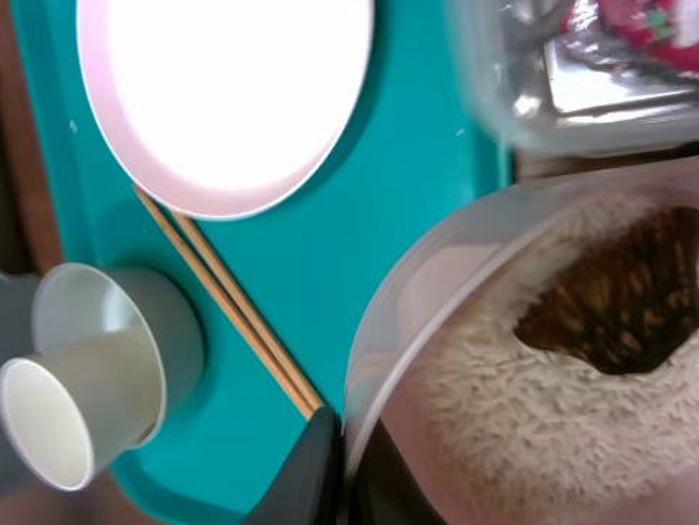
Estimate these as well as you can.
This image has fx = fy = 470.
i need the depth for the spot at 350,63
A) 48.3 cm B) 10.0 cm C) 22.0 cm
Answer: C
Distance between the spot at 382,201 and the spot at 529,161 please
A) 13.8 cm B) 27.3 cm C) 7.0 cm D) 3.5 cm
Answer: C
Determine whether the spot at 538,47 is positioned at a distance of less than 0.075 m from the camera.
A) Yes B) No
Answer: B
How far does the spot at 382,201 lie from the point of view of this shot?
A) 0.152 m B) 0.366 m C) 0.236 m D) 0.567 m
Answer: C
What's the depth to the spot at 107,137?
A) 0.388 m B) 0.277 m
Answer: B
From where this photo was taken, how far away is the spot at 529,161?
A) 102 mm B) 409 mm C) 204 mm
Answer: C
